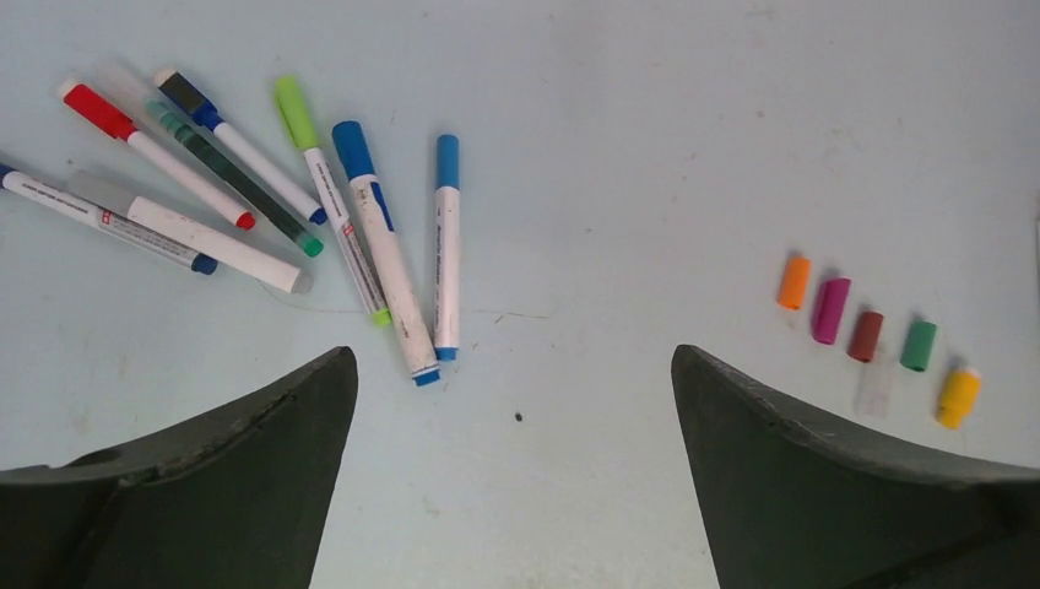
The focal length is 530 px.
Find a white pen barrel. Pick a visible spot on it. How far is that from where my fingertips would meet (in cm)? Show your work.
Where the fingertips would meet: at (515, 358), depth ≈ 14.9 cm
White pen barrel: at (226, 205), depth ≈ 26.3 cm
Ahead = object depth − fingertip depth = 26.3 − 14.9 = 11.4 cm
Right of the fingertips ≈ -14.7 cm
Down from the fingertips ≈ -6.3 cm
Total distance = √(ahead² + right² + down²) = √(11.4² + (-14.7)² + (-6.3)²) = 19.6 cm
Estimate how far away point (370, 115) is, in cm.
29.2
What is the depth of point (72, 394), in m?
0.251
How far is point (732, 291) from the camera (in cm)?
31.5
